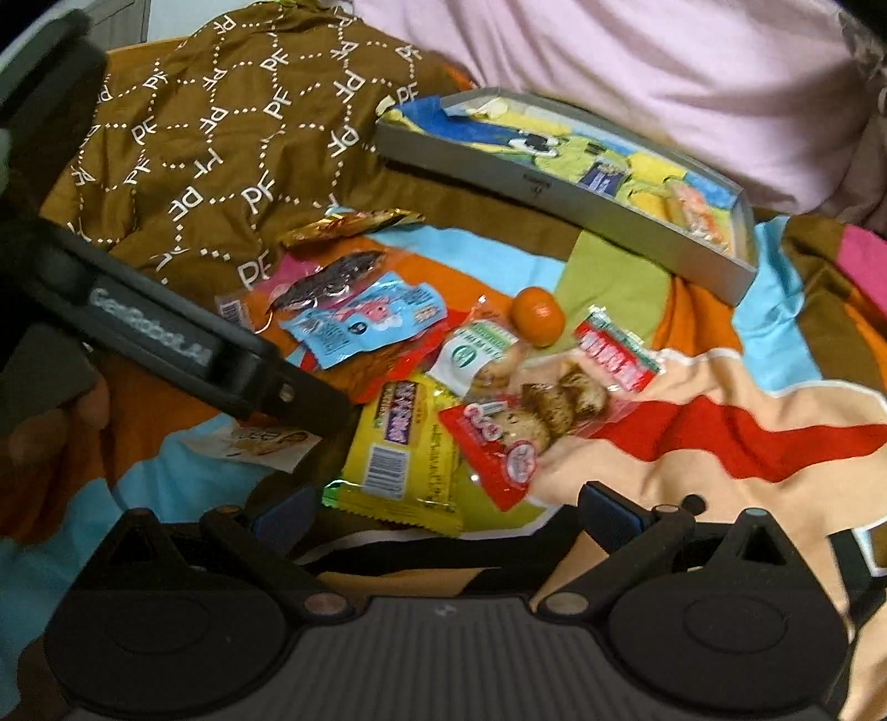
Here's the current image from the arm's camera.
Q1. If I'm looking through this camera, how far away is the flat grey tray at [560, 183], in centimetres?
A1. 26.9 cm

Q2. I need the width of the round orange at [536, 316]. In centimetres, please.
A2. 3.2 cm

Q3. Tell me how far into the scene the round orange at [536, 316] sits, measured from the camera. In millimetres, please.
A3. 240 mm

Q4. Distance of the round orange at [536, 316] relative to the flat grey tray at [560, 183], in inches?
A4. 4.5 in

